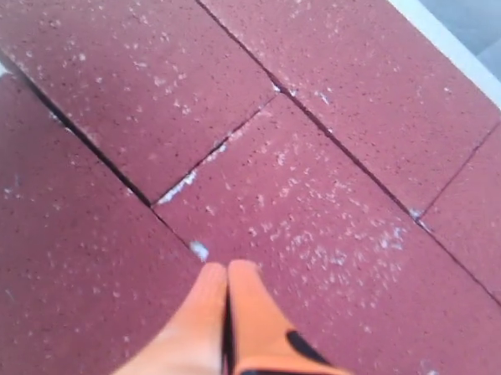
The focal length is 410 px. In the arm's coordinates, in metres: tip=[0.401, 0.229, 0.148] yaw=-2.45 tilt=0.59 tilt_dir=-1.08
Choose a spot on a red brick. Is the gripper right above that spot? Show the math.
Red brick: at (373, 292)
Spot straight below the gripper: (198, 283)
Offset right in the picture: about 0.106 m
Offset up in the picture: about -0.004 m
Picture right, in the arm's axes = (cos(yaw), sin(yaw)) = (cos(-2.45), sin(-2.45)) = (-0.770, -0.638)
Picture up, in the arm's axes = (-sin(yaw), cos(yaw)) = (0.638, -0.770)
Move = offset right * picture right + offset up * picture up = 0.106 * (-0.770, -0.638) + (-0.004) * (0.638, -0.770) = (-0.084, -0.065) m
Target = tip + move = (0.401, 0.229) + (-0.084, -0.065) = (0.317, 0.164) m
Distance to move = sqrt((-0.084)^2 + (-0.065)^2) = 0.106 m
Lined up (within 0.02 m)? 0.106 >= 0.02, so no
